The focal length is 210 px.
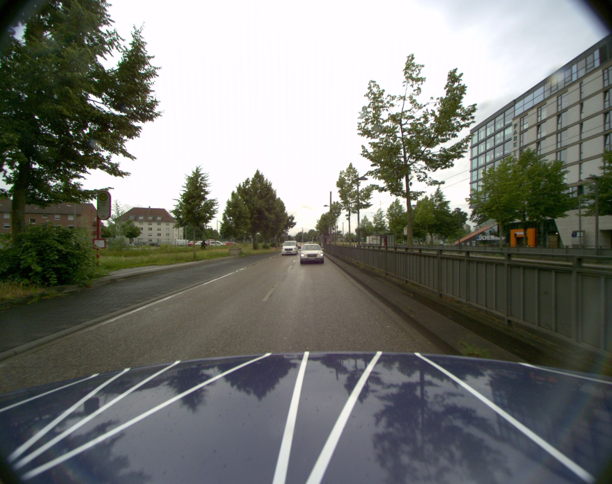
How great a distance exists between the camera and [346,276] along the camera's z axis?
10.0 meters

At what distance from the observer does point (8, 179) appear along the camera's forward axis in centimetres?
708

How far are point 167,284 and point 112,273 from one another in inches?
184

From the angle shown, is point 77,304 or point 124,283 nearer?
point 77,304

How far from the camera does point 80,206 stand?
29.1ft

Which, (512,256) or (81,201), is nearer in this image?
(81,201)

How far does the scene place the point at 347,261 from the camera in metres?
13.4

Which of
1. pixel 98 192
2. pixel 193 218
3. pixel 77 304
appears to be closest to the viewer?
pixel 77 304

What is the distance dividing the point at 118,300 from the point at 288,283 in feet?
17.6

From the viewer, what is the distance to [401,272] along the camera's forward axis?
5.81 metres

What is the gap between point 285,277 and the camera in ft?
33.6

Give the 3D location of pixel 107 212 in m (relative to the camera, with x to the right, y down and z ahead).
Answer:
(-8.04, -1.29, 8.64)

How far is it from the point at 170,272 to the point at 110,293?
4384 millimetres

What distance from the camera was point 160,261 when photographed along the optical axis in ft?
50.9

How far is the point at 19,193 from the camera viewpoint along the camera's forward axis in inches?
255

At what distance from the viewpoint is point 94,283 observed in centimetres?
775

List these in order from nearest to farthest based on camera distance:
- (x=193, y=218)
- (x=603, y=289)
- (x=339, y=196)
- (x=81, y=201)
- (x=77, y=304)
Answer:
(x=77, y=304), (x=603, y=289), (x=81, y=201), (x=339, y=196), (x=193, y=218)

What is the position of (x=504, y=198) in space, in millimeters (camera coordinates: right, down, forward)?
(13690, -3154, 14879)

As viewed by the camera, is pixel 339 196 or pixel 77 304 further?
pixel 339 196

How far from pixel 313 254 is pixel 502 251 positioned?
14.2 m

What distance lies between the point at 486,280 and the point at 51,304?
9736mm

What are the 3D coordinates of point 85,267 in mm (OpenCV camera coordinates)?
(-7581, 796, 7334)

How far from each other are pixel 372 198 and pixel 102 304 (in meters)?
14.9
